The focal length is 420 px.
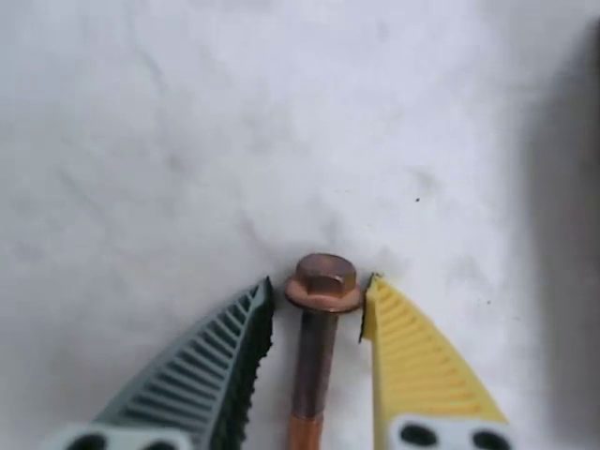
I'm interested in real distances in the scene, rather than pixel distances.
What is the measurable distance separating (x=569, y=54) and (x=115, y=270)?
145 mm

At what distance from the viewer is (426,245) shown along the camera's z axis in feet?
0.426

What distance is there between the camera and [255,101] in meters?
0.116

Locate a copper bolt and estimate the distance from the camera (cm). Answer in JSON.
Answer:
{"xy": [313, 360], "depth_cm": 11.9}

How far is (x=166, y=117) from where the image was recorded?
0.382ft

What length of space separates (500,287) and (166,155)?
0.109m

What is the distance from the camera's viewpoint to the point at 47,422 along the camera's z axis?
0.130 metres

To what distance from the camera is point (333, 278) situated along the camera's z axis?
112 millimetres

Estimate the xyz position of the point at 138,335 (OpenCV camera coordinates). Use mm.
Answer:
(-50, 33, 130)

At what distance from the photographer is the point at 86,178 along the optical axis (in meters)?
0.119

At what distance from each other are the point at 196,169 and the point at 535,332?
0.390 feet

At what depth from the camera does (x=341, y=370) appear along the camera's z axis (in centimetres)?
13.7

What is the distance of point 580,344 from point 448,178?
73mm

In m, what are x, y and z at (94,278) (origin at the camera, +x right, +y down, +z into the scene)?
(-0.061, 0.015, 0.125)

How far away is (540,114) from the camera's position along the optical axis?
123 millimetres
